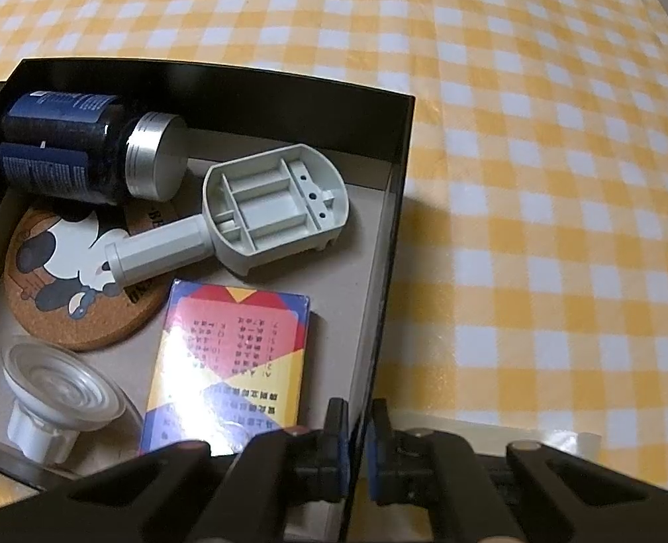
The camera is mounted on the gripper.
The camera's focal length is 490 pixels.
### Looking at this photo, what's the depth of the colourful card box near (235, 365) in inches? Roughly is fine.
Maybe 7 in.

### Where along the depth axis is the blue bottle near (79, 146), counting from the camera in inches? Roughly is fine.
About 7 in from the camera.

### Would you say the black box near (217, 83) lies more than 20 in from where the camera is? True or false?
false

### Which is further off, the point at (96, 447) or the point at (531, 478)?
That would be the point at (96, 447).

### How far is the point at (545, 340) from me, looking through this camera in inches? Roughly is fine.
It's 9 in away.

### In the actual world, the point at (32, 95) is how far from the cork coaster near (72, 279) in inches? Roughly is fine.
The distance is about 4 in.

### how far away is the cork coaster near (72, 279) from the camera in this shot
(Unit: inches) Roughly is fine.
Its depth is about 8 in.

